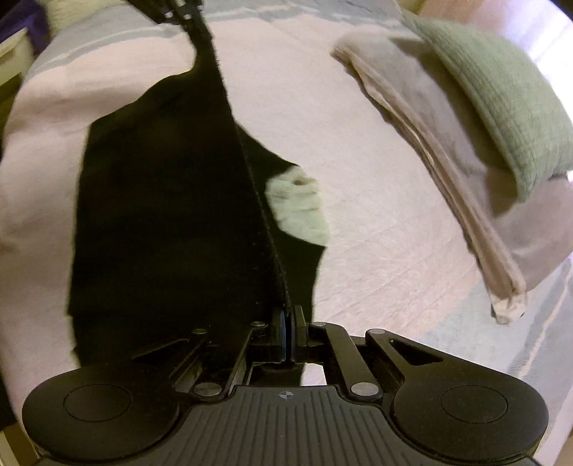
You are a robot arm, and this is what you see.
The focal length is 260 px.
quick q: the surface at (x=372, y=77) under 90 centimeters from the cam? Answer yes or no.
yes
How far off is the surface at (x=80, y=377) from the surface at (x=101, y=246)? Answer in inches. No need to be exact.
8 inches
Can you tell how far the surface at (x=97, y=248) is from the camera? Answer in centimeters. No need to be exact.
21 centimeters
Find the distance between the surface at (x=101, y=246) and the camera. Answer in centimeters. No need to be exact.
21 centimeters
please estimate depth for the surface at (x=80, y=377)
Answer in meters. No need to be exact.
0.05 meters
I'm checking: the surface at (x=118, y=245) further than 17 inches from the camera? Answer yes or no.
no
